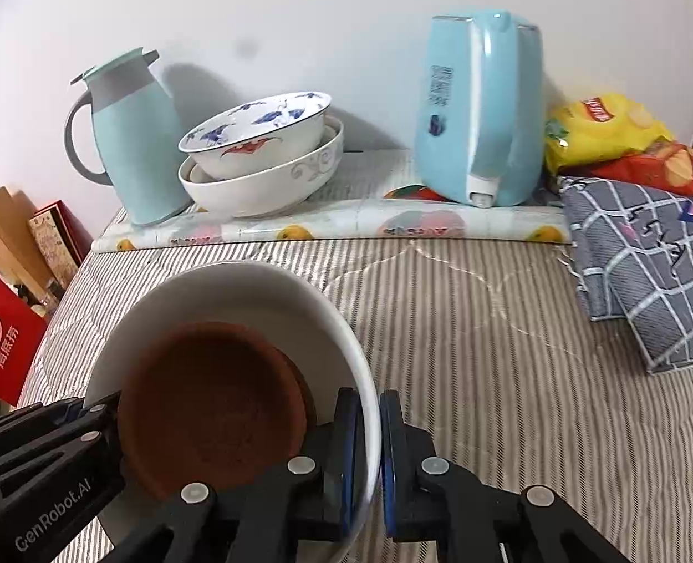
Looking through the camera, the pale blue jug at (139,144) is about 13.6 inches away.
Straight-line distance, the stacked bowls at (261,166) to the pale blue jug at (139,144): 7.4 inches.
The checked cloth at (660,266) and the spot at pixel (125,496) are 15.8 inches apart.
